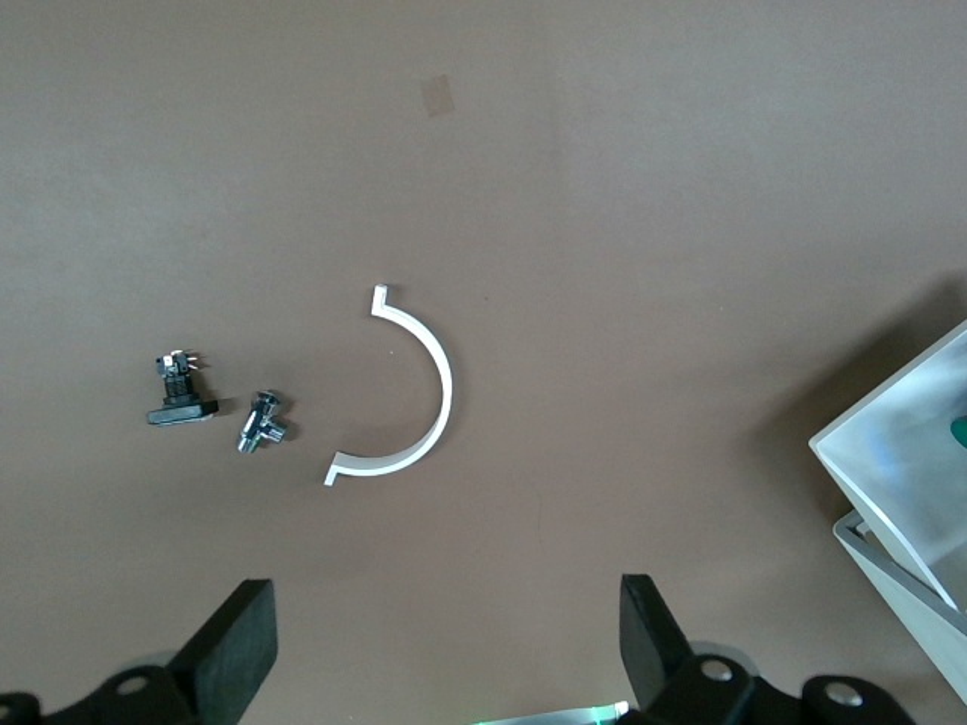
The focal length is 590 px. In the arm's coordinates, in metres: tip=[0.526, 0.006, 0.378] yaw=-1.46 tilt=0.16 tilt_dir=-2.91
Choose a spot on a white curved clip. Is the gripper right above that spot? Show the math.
White curved clip: pixel (348, 464)
Going straight down, the gripper lands at: (468, 334)
Gap right in the picture ≈ -0.114 m
Gap up in the picture ≈ -0.118 m
Picture right, in the arm's axes = (cos(yaw), sin(yaw)) = (cos(-1.46), sin(-1.46)) = (0.111, -0.994)
Picture up, in the arm's axes = (-sin(yaw), cos(yaw)) = (0.994, 0.111)
Move = gap right × picture right + gap up × picture up = -0.114 × (0.111, -0.994) + (-0.118) × (0.994, 0.111) = (-0.130, 0.100) m
Target = tip + move = (0.526, 0.006) + (-0.130, 0.100) = (0.396, 0.106) m
Distance to move = √((-0.130)² + 0.100²) = 0.164 m
Lined up (within 0.02 m)? 0.164 ≥ 0.02, so no
